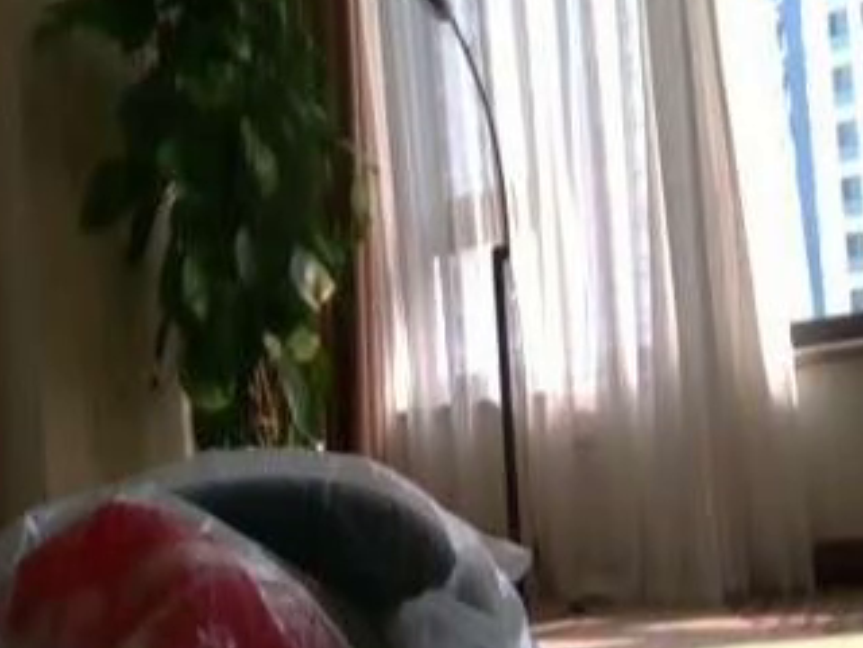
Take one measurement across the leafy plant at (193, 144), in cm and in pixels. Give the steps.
True size ≈ 59.2 cm
Edge pixels: (93, 171), (327, 109)
Size in the image = √((327 - 93)² + (171 - 109)²) = 242 px
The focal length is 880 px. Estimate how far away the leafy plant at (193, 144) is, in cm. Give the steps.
Depth = focal length · true size / size in the image = 880 · 59.2 / 242 = 215.3 cm
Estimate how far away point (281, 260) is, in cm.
213.3
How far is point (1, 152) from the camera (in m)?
2.24
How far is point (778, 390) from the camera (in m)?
2.23
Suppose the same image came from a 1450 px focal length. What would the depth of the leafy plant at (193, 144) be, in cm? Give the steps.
Depth = focal length · true size / size in the image = 1450 · 59.2 / 242 = 354.7 cm
